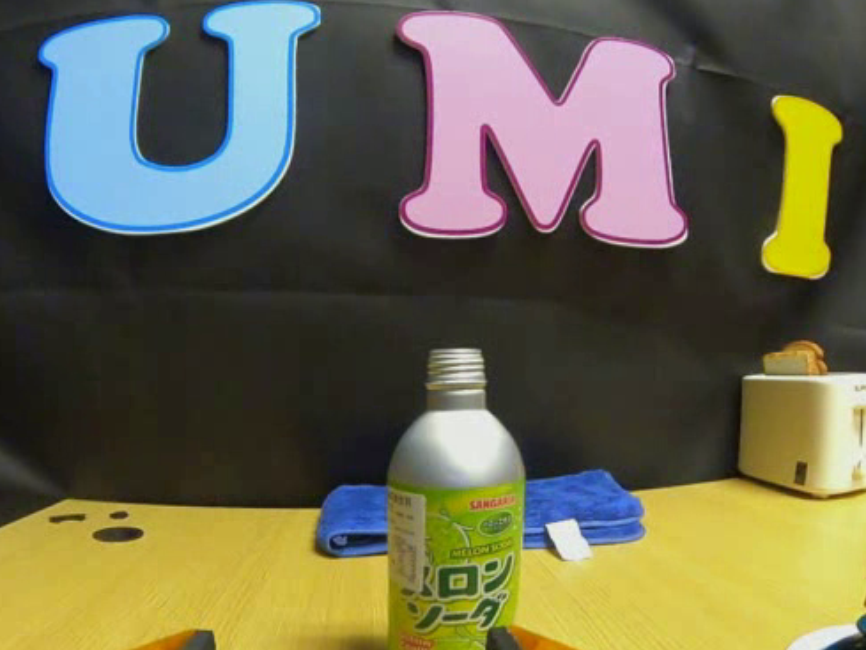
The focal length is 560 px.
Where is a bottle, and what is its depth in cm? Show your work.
Pixel: (454, 470)
Opposite edges: (388, 531), (523, 531)
Span in the image = 523 - 388 = 135 px
True span ≈ 6.0 cm
Distance = focal length · true span / span in the image = 560 · 6.0 / 135 = 24.9 cm
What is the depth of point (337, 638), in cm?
34.3
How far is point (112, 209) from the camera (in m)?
0.544
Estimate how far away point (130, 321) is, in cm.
58.5
